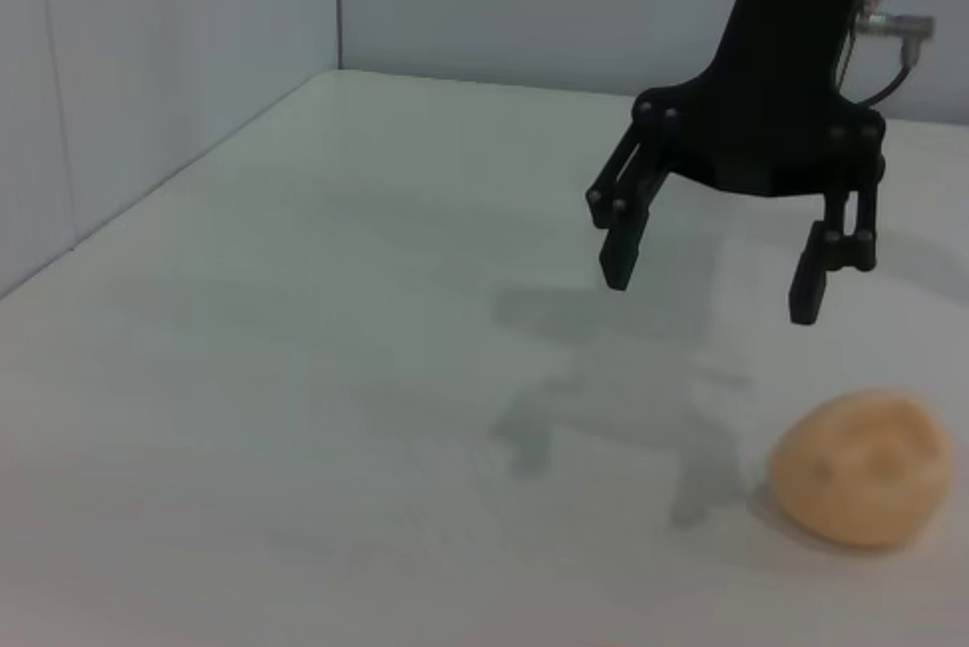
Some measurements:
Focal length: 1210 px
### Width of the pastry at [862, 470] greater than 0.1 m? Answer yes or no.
no

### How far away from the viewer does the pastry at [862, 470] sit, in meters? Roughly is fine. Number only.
0.44

